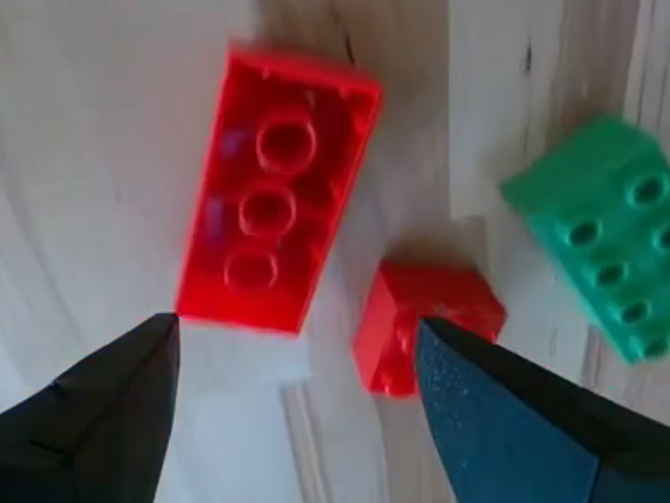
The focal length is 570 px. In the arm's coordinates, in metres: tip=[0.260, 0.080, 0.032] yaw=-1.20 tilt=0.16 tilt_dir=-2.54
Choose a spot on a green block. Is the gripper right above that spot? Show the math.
Green block: at (622, 234)
Where the gripper would land: (295, 271)
Error right in the image ≈ 0.078 m
Error up in the image ≈ 0.007 m
Image right, in the arm's axes = (cos(yaw), sin(yaw)) = (cos(-1.20), sin(-1.20)) = (0.362, -0.932)
Image up, in the arm's axes = (-sin(yaw), cos(yaw)) = (0.932, 0.362)
Move = error right × image right + error up × image up = 0.078 × (0.362, -0.932) + 0.007 × (0.932, 0.362) = (0.035, -0.070) m
New position = tip + move = (0.260, 0.080) + (0.035, -0.070) = (0.295, 0.010) m
Length of the move = √(0.035² + (-0.070)²) = 0.078 m
Lined up (within 0.02 m)? 0.078 ≥ 0.02, so no
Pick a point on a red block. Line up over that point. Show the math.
Red block: at (277, 188)
Where the gripper would land: (295, 271)
Error right in the image ≈ -0.004 m
Error up in the image ≈ 0.022 m
Image right, in the arm's axes = (cos(yaw), sin(yaw)) = (cos(-1.20), sin(-1.20)) = (0.362, -0.932)
Image up, in the arm's axes = (-sin(yaw), cos(yaw)) = (0.932, 0.362)
Move = error right × image right + error up × image up = -0.004 × (0.362, -0.932) + 0.022 × (0.932, 0.362) = (0.019, 0.012) m
New position = tip + move = (0.260, 0.080) + (0.019, 0.012) = (0.279, 0.092) m
Length of the move = √(0.019² + 0.012²) = 0.022 m
Already lined up (within 0.02 m)? 0.022 ≥ 0.02, so no
